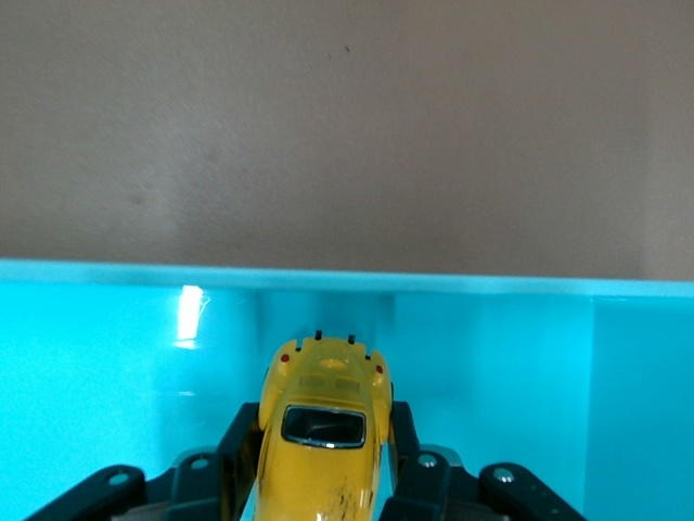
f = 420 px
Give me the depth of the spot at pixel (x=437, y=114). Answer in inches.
The camera is 7.4in from the spot at pixel (x=437, y=114).

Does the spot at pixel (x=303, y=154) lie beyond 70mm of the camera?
Yes

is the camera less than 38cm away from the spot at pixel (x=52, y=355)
Yes

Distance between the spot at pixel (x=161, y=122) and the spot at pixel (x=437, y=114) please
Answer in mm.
I get 117mm.

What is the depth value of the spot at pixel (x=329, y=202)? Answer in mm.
It's about 181mm away.

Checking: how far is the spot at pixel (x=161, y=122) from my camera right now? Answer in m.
It's 0.166m away.

